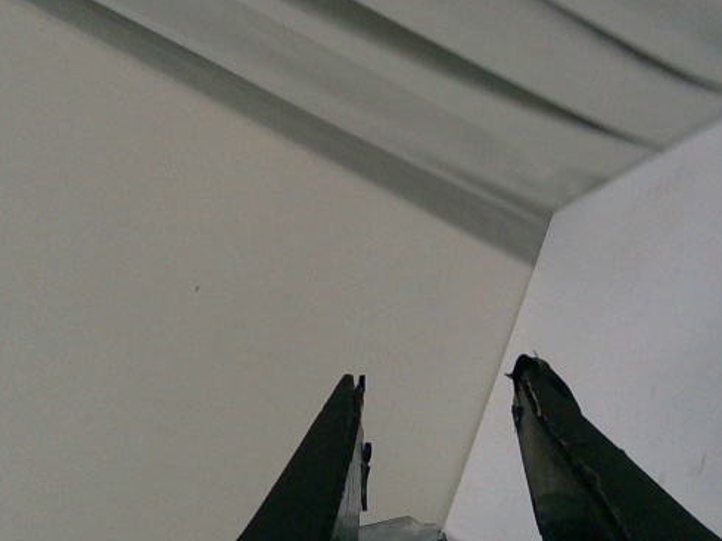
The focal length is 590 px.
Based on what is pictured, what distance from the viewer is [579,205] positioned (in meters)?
0.805

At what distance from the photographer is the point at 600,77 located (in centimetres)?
55.9

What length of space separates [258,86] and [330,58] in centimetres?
16.5

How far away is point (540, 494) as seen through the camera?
0.089 metres

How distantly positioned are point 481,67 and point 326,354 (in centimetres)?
41.1

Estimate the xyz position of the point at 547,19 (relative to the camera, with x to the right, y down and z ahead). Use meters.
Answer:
(0.165, -0.222, 0.509)

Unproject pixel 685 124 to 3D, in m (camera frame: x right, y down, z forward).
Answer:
(0.335, -0.151, 0.594)

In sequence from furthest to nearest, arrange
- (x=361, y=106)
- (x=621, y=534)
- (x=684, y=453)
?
1. (x=361, y=106)
2. (x=684, y=453)
3. (x=621, y=534)

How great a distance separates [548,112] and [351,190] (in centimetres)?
29.4

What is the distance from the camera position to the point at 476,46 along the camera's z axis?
22.26 inches

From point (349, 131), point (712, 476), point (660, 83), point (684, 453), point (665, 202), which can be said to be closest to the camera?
point (712, 476)

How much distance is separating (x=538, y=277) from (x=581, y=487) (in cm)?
79.2

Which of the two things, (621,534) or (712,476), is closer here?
(621,534)

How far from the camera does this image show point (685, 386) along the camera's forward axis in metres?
0.471

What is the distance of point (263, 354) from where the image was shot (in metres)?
0.772

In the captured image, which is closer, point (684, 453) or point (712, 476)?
point (712, 476)

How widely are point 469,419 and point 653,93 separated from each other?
47.7 cm

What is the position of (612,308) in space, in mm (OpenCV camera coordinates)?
(266, 41, 619)

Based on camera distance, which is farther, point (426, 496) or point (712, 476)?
point (426, 496)

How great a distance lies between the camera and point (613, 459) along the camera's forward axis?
7.5 cm

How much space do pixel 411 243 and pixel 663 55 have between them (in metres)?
0.406

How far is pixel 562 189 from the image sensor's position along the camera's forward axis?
0.807 metres

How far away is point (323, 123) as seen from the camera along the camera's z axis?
0.820 meters
